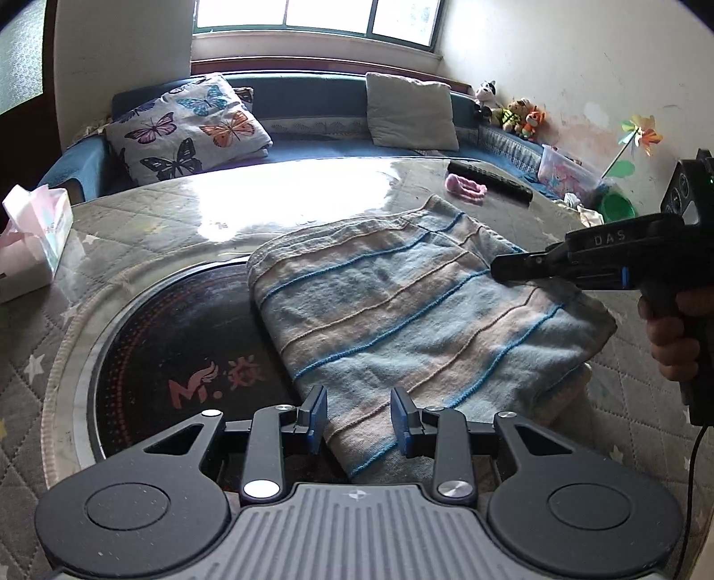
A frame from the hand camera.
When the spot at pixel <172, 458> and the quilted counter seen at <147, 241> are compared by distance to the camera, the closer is the spot at pixel <172, 458>.
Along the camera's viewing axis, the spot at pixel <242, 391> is 7.6in out.
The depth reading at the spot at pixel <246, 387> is 7.7in.
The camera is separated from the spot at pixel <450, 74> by 88.1in.
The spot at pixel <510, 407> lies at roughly 6.3in from the camera.
